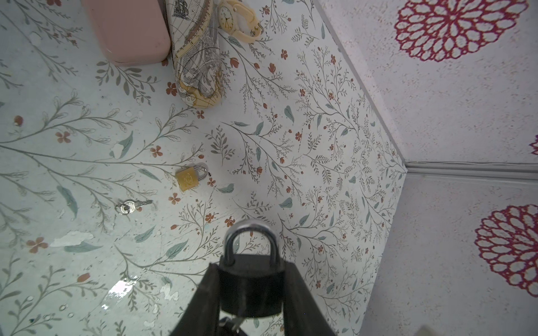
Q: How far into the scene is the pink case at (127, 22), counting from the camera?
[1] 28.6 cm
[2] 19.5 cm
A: 2
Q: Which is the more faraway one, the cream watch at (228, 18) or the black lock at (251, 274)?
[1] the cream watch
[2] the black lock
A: 1
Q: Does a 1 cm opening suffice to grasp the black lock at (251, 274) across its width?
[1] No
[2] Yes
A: 1
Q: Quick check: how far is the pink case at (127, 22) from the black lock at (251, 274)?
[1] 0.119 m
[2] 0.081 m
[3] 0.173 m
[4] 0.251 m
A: 4
